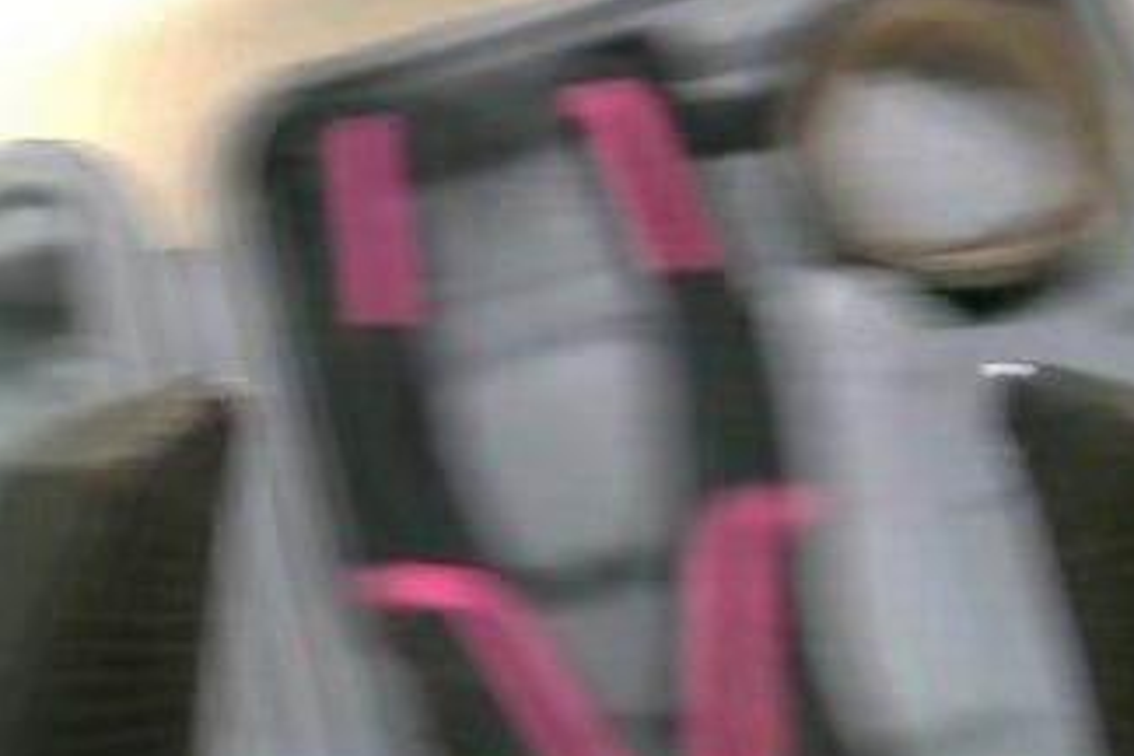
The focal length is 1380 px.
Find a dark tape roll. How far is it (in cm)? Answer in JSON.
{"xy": [1016, 36], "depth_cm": 18.0}
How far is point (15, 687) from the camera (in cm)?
6.4
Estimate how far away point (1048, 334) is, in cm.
16.9
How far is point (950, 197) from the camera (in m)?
0.175
